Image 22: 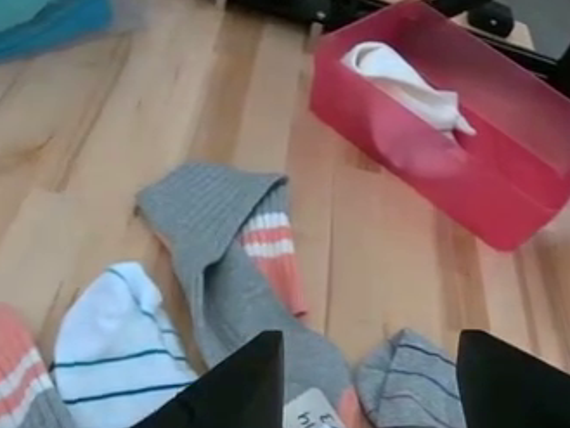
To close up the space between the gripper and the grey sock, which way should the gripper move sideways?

right

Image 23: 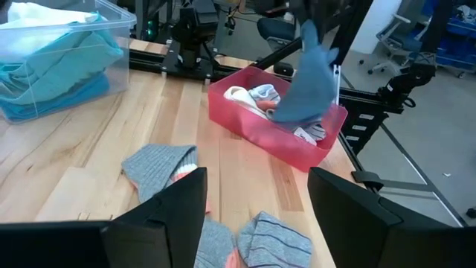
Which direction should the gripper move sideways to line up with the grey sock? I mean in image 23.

left

